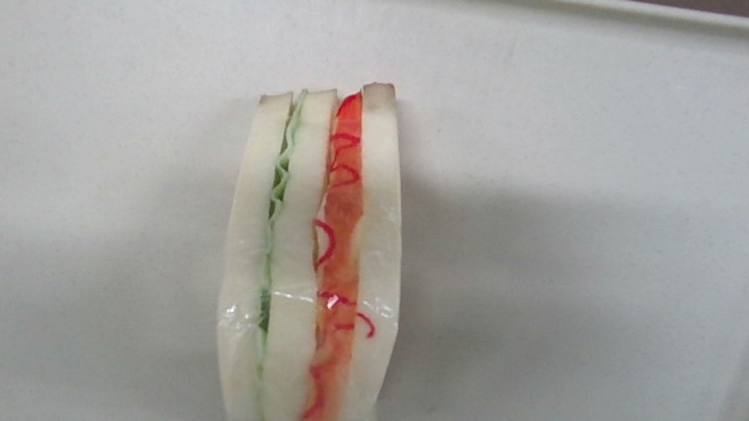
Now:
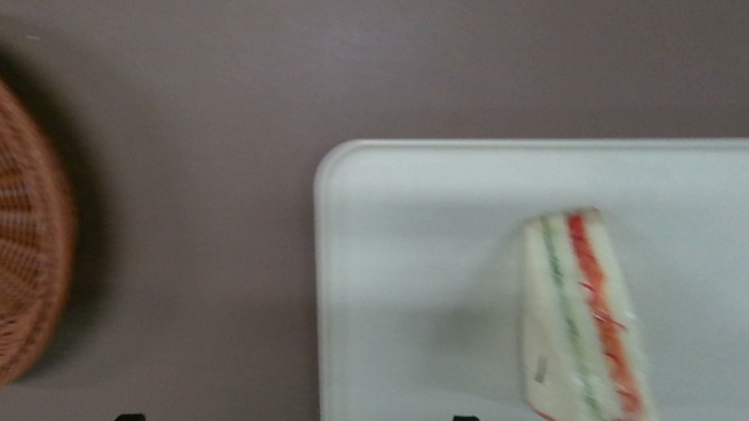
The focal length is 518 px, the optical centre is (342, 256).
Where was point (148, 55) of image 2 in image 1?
out of view
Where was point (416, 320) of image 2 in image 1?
[76, 275]
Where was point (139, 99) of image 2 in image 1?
out of view
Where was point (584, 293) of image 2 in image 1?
[316, 242]
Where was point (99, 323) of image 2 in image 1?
out of view
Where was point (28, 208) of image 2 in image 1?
out of view
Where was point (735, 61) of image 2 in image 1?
out of view
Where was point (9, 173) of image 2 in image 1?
out of view
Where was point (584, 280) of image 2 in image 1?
[324, 216]
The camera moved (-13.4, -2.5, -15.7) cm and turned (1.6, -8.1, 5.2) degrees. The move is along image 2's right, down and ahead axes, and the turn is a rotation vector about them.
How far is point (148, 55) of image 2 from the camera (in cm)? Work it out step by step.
Same point in image 1: out of view, so can't triangulate
Estimated depth ≈ 36.0 cm
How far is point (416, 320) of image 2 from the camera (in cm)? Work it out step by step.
Same point in image 1: (76, 275)
Lens distortion: small
Corrected for the turn = (76, 275) rotated by (-1.6, 8.1, -5.2) degrees = (166, 307)
Shift in x = 166 − 416 = -250 px
Pixels from centre = 166 − 342 = -176 px
Depth = (focal length × move right − pixels from centre × move ahead) ÷ shift = (518 × (-13.4) − (-176) × (-15.7)) ÷ (-250) = (-6941.2 − 2763.2) ÷ (-250) = -9704.4 ÷ (-250) = 38.8 cm
